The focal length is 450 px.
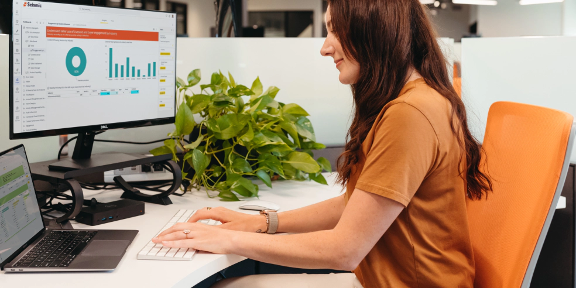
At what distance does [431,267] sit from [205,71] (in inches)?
44.9

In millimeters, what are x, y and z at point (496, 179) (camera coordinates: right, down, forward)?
(432, 73, 939)

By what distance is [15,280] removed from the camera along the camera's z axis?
0.79m

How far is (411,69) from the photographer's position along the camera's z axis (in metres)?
0.89

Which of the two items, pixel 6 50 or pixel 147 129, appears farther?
pixel 147 129

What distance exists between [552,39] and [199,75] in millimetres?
1277

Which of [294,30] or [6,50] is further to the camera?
[294,30]

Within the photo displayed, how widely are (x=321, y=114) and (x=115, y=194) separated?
86 cm

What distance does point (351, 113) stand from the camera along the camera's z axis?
4.09ft

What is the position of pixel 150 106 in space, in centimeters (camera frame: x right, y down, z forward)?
(-41, -11, 135)

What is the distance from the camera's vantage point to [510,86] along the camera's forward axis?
179cm

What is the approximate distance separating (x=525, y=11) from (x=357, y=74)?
9.70 metres

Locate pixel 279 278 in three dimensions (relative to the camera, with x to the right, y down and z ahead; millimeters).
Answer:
(-20, 320, 1078)

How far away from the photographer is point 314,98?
6.06 feet

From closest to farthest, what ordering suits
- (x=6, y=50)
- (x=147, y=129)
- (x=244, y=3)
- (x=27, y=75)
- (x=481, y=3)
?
(x=27, y=75) < (x=6, y=50) < (x=147, y=129) < (x=244, y=3) < (x=481, y=3)

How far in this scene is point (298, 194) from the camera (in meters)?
1.41

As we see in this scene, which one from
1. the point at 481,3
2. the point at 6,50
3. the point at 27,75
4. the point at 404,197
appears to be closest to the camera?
the point at 404,197

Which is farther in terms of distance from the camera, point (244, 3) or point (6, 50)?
point (244, 3)

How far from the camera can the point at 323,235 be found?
2.81 feet

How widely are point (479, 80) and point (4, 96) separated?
170 cm

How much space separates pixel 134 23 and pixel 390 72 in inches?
30.1

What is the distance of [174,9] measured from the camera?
918 centimetres

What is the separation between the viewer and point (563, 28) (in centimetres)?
823
